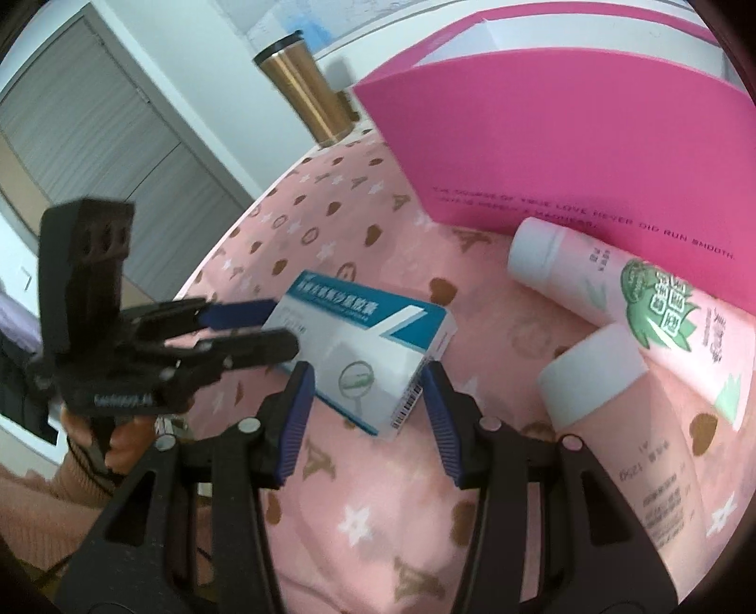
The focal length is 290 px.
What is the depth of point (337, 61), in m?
0.392
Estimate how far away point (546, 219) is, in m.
0.118
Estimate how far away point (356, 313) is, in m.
0.140
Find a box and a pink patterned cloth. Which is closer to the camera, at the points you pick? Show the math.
Box: pixel (368, 342), depth ≈ 12.5 cm
Pink patterned cloth: pixel (368, 525), depth ≈ 9.2 cm
Comparison: 9.2 < 12.5
Closer to the camera: pink patterned cloth
